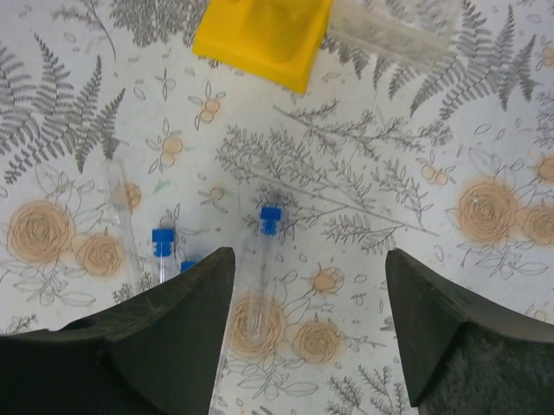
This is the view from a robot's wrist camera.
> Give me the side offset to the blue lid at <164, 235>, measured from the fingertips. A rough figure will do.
90 mm to the left to line up with the blue lid at <164, 235>.
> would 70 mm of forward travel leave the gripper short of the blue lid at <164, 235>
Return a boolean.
False
